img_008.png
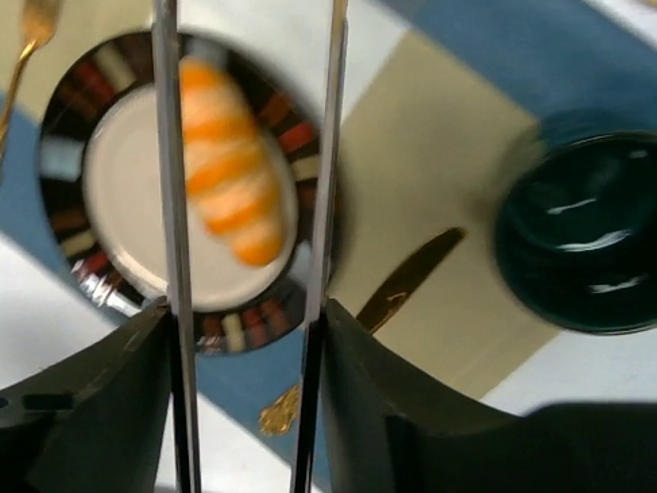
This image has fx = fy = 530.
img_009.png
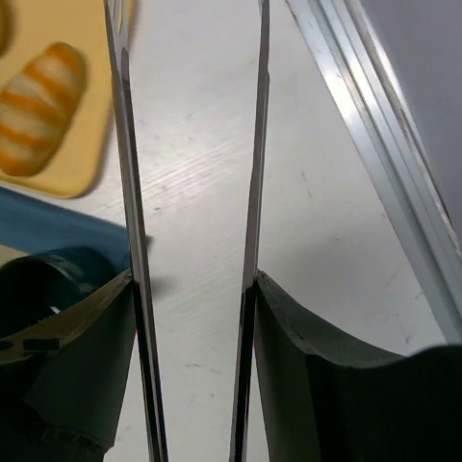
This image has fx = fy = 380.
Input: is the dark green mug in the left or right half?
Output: Left.
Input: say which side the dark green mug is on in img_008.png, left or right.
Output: Right.
